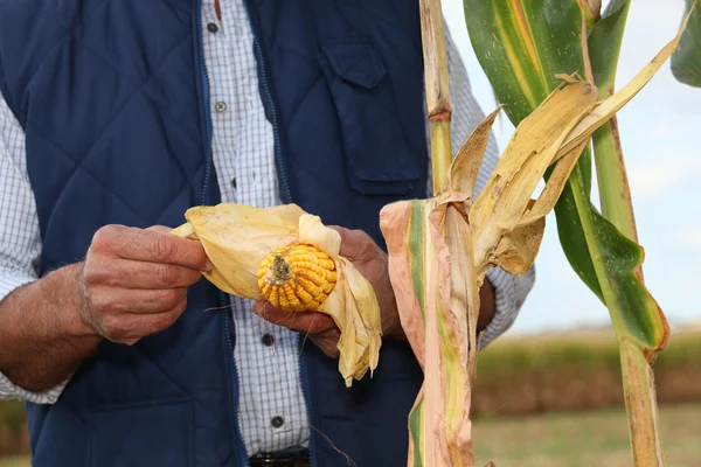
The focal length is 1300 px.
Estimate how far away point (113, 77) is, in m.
1.131
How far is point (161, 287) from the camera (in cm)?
95.2
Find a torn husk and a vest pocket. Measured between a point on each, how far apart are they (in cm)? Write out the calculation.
Torn husk: pixel (282, 231), depth ≈ 95.9 cm
Vest pocket: pixel (368, 119), depth ≈ 116.8 cm
Offset in the image plane ≈ 12.1 cm
Depth offset = 116.8 − 95.9 = 20.9 cm
Straight-line distance = √(offset in the image plane² + depth offset²) = √(12.1² + 20.9²) = 24.1 cm
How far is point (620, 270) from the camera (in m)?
0.914
